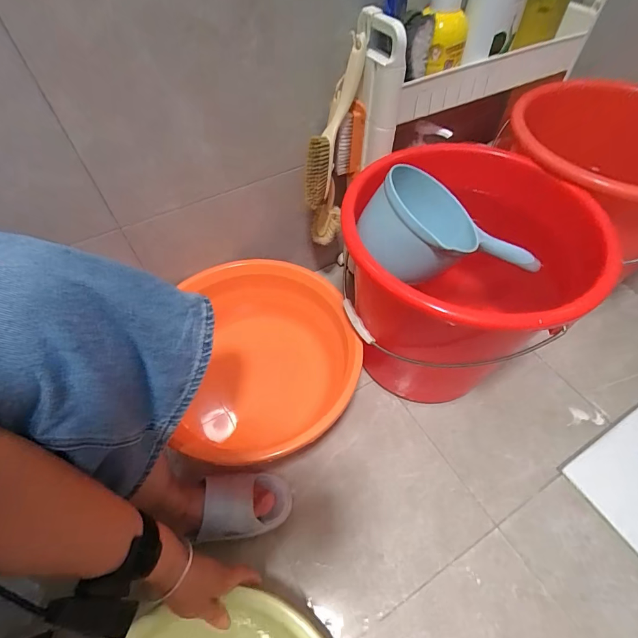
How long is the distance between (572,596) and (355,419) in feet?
1.30

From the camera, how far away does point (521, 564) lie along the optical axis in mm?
549

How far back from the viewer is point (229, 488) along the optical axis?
55.1 centimetres

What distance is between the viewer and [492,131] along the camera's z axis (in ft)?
2.34

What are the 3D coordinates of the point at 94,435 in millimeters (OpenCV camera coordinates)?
(-208, 108, 338)

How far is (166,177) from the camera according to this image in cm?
53.9

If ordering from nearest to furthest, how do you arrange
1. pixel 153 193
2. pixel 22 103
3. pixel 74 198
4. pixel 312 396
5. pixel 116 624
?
pixel 116 624 → pixel 22 103 → pixel 74 198 → pixel 153 193 → pixel 312 396

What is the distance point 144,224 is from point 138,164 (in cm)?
9.5

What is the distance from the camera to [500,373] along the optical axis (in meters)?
0.72

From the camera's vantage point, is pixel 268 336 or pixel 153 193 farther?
pixel 268 336

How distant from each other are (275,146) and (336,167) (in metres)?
0.11

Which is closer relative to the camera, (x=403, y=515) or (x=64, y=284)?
(x=64, y=284)

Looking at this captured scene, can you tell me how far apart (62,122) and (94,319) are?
0.28 metres

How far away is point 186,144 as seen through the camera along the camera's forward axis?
52.6cm

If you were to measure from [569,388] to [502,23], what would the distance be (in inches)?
25.03

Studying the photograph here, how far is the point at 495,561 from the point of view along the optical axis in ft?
1.81

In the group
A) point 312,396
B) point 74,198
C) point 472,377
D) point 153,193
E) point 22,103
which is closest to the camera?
point 22,103

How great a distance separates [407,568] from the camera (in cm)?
54.5

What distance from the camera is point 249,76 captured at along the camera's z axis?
0.61m

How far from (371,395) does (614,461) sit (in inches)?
17.23

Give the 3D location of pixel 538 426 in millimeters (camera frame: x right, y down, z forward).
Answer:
(407, 198, 677)

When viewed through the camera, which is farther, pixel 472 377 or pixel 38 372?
pixel 472 377

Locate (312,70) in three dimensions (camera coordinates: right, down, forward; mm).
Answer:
(-11, -436, 641)
